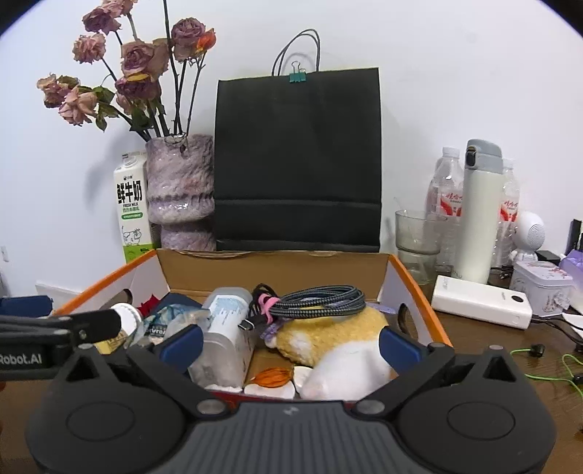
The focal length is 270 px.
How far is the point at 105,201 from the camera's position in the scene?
567 mm

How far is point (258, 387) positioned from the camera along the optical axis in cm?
20.2

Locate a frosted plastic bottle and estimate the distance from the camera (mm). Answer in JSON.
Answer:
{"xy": [226, 328], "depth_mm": 193}

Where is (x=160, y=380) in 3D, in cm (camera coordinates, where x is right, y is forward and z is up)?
(-3.6, 6.4, -3.2)

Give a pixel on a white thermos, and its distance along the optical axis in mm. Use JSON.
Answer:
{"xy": [479, 212], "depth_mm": 308}

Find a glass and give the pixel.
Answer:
[417,241]

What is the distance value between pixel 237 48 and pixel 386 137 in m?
0.34

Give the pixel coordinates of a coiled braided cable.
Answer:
(321, 301)

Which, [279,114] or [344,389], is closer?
[344,389]

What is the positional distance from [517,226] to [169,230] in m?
0.65

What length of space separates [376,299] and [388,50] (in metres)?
0.45

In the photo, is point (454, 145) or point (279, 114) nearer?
point (279, 114)

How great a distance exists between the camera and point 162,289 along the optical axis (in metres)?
0.35

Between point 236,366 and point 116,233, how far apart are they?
58.9 centimetres

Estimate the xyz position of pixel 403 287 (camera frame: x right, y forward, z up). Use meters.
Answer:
(0.113, 0.258, -0.025)

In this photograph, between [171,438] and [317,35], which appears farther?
[317,35]

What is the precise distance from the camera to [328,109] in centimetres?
33.5

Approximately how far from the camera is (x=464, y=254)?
0.34 meters

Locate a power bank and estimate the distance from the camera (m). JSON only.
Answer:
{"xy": [481, 301], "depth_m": 0.283}

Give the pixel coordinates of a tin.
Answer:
(543, 288)

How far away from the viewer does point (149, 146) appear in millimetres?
377

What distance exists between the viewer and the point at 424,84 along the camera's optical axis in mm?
374

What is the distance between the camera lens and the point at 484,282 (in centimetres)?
33.9
